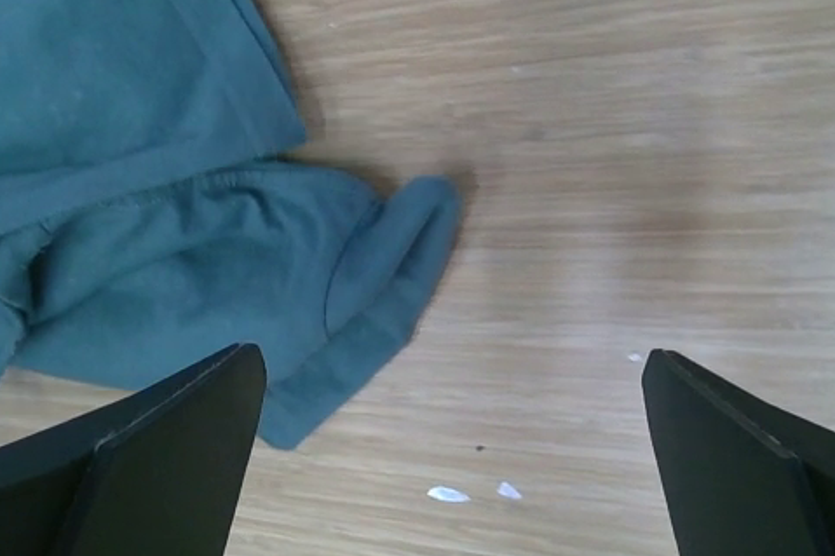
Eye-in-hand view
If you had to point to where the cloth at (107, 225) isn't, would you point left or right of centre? right
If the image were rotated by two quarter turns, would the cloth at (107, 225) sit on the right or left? right
